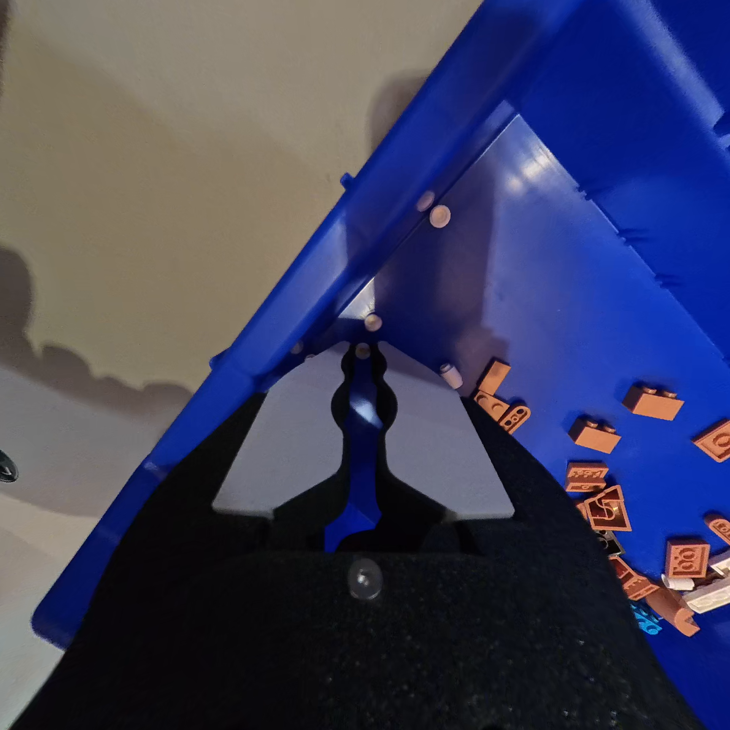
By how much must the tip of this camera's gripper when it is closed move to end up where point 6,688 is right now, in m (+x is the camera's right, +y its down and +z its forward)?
(-0.694, 0.635, 0.449)

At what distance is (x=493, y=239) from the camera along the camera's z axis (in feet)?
0.41

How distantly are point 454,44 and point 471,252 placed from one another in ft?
0.22

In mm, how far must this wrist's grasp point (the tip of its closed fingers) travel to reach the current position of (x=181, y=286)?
98

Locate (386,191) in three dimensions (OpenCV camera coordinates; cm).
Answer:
(0.6, -4.6, 8.2)

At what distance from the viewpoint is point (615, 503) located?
15.5 centimetres

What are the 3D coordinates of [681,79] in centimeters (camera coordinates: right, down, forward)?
(6.5, -5.9, 6.3)

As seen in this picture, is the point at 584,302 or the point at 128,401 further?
the point at 128,401

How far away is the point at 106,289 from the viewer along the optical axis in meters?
0.16

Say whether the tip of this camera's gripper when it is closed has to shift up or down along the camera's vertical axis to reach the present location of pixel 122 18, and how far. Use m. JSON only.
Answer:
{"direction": "up", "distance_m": 0.122}

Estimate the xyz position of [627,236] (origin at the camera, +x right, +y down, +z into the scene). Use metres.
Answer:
(0.098, -0.048, 0.115)

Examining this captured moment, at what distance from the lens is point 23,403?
7.93 inches

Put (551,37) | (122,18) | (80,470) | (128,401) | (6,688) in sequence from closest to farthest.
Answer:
(551,37) → (122,18) → (128,401) → (80,470) → (6,688)

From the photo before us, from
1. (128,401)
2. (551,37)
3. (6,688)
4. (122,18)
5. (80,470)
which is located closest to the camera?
(551,37)

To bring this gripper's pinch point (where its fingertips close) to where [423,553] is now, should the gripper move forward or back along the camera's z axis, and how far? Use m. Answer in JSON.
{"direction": "back", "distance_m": 0.091}

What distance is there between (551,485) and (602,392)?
97 mm

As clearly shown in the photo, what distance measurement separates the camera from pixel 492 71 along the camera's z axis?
0.07 metres

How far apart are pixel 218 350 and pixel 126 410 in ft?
0.27

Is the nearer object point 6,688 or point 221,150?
point 221,150

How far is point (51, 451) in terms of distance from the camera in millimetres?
215

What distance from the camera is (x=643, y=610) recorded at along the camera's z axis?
0.578 ft

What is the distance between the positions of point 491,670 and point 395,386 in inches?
2.68

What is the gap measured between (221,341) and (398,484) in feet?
0.43

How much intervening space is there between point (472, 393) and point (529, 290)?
0.175ft

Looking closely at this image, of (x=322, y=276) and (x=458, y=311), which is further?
(x=458, y=311)

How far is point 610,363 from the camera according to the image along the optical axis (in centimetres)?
13.4

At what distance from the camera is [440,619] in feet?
0.15
